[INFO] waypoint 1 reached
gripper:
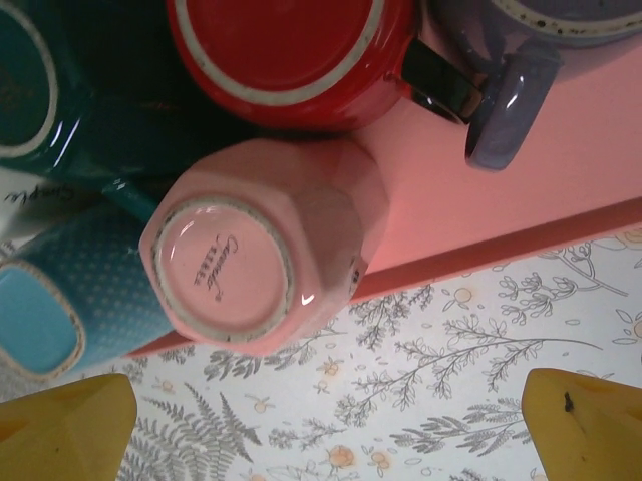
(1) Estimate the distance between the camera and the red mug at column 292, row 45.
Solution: 12.2 cm.
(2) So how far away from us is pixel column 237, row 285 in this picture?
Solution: 12.1 cm.
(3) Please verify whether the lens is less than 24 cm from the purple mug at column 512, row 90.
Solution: Yes.
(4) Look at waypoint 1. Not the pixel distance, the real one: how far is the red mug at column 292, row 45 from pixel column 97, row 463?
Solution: 12.1 cm.
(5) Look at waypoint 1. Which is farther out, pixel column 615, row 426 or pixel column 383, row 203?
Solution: Pixel column 383, row 203.
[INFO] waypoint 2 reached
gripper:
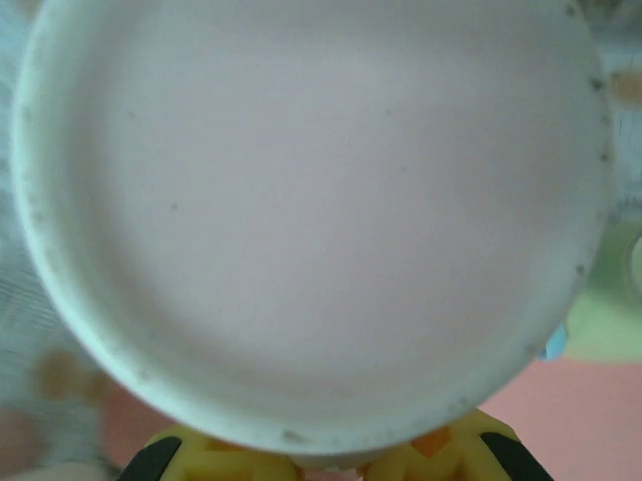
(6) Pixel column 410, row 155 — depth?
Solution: 5.6 cm.
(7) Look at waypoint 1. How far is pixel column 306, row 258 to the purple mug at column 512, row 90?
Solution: 9.2 cm.
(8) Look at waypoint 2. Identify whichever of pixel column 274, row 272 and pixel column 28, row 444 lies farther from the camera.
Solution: Pixel column 28, row 444.
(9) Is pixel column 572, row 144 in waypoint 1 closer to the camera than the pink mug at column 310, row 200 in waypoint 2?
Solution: No.
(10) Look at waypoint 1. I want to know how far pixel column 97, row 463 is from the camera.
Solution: 8.0 cm.
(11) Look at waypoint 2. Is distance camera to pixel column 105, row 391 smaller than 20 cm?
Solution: No.
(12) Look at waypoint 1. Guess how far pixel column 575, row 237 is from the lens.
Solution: 18.6 cm.
